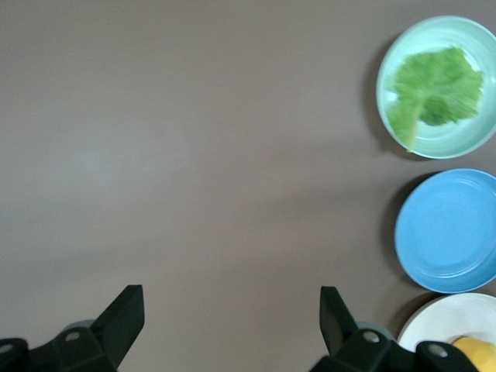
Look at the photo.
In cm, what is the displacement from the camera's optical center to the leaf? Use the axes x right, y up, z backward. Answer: (27.5, 15.2, -43.6)
